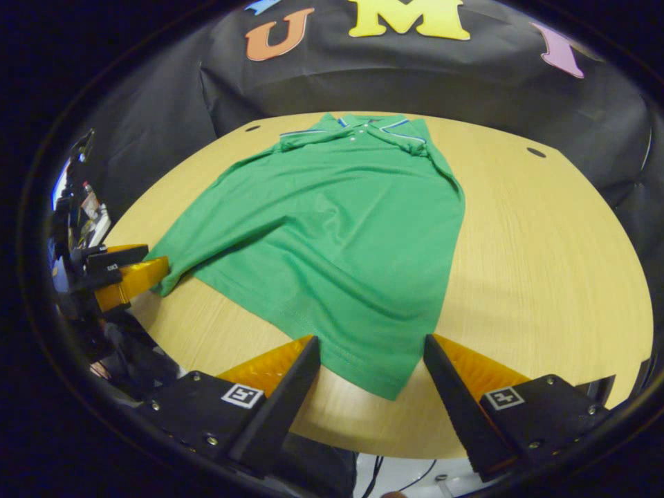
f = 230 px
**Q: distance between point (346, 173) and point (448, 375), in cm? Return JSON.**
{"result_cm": 28}

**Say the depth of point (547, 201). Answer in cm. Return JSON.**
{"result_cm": 20}

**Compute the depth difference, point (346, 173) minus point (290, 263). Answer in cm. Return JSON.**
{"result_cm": 9}

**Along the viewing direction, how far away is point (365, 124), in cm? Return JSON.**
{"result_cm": 44}

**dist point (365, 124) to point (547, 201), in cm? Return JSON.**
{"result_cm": 42}

